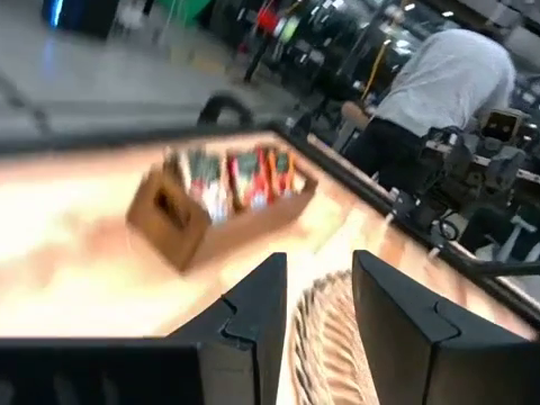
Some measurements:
The camera is separated from point [357, 187] by 69.7 cm.
From the camera's viewpoint, the closer of point [343, 34] and point [217, 102] is point [217, 102].
Depth comparison of point [311, 386] and point [267, 307]: the farther is point [311, 386].
In terms of distance to the camera, between point [302, 89] and point [478, 155] the larger belongs to point [302, 89].
As the crow flies, point [302, 89] to point [267, 307] is 398.1 cm.
